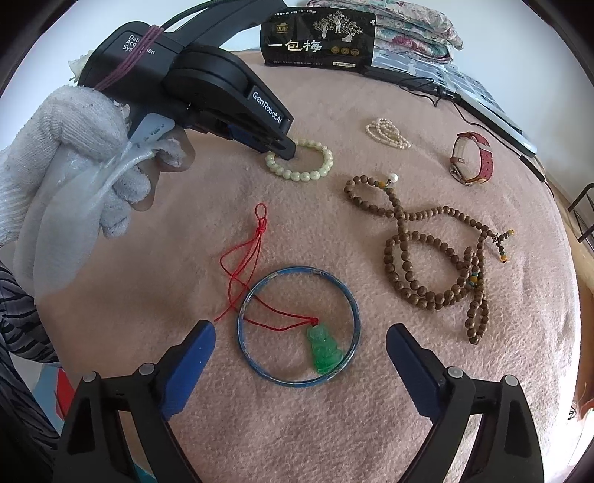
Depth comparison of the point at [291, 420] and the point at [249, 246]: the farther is the point at [249, 246].
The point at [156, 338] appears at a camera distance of 11.8 cm.
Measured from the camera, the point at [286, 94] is 26.7 cm away.
